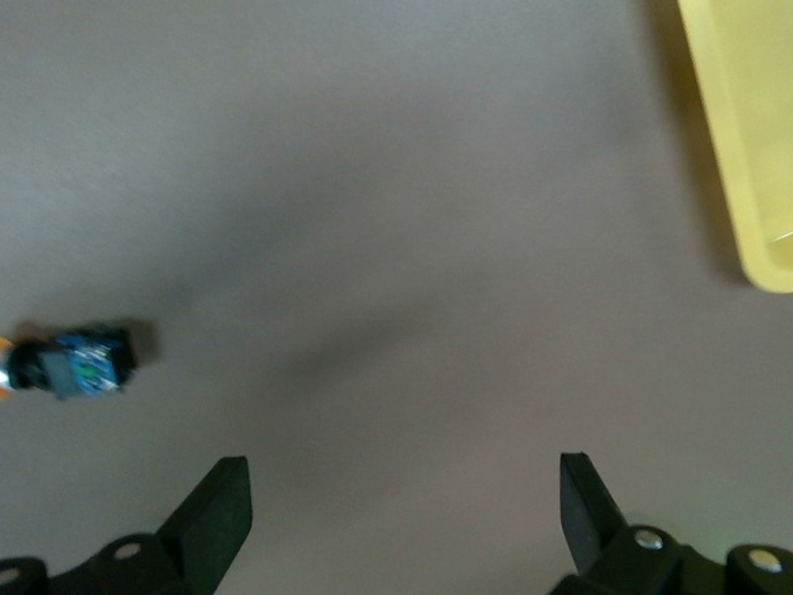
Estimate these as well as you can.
How far sideways must you move the gripper to be aligned with the yellow tray at (778, 14)?
=> About 8.0 inches right, I think.
how far ahead along the gripper direction is the yellow tray at (778, 14)
=> I'd say 6.0 inches.
